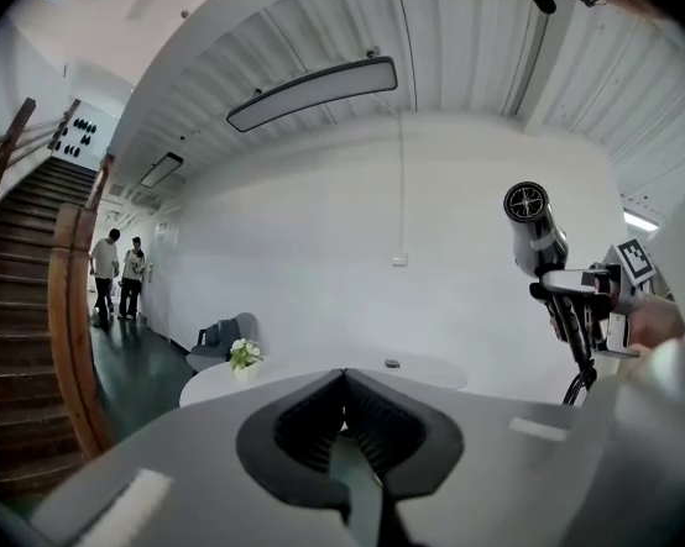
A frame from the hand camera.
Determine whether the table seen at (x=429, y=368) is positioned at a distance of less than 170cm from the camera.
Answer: Yes.
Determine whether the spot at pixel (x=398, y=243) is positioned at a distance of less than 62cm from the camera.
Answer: No.
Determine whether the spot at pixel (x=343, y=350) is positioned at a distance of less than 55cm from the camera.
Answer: No.
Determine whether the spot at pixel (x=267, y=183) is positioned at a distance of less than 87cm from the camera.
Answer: No.
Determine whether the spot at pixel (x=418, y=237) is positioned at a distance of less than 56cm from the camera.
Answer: No.
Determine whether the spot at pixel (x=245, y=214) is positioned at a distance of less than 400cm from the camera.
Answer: Yes.
